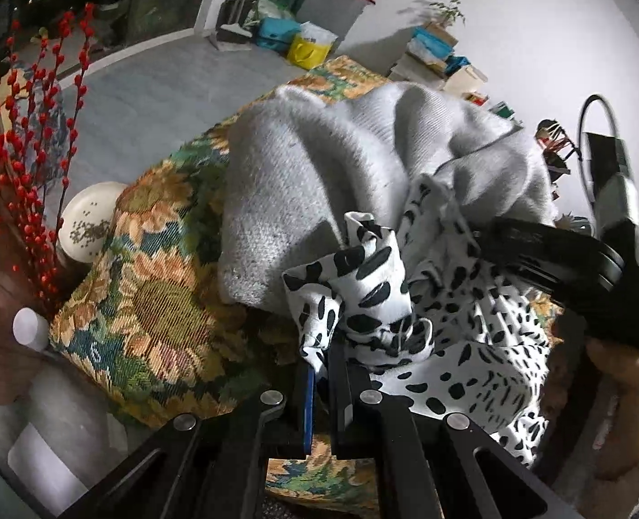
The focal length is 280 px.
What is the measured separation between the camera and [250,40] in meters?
1.847

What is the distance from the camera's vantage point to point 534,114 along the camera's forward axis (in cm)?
174.1

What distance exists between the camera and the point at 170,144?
1.075 metres

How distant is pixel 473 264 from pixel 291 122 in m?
0.139

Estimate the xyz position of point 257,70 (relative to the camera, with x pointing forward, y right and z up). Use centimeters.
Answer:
(166.0, -45.3, 138.0)

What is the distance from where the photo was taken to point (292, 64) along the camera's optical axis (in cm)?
191.6

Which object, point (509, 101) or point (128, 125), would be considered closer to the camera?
point (128, 125)

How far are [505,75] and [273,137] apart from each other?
275.8 centimetres

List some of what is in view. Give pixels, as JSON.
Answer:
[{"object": "bulky grey knit sweater", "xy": [323, 178]}, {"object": "sunflower-patterned cover", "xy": [150, 305]}]

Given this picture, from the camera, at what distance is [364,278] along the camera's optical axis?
4.45 inches

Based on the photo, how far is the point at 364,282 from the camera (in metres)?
0.113

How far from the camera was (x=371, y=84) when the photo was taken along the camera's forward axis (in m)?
0.425

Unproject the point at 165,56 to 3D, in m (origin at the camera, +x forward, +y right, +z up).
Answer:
(1.359, -1.092, 1.459)

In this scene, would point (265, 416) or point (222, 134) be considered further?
point (222, 134)

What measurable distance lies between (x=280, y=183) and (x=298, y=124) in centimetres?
3.9

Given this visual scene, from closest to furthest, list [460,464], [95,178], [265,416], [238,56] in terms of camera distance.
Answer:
[460,464] → [265,416] → [95,178] → [238,56]

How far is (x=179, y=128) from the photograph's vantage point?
1.136 meters

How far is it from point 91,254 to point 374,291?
830 mm
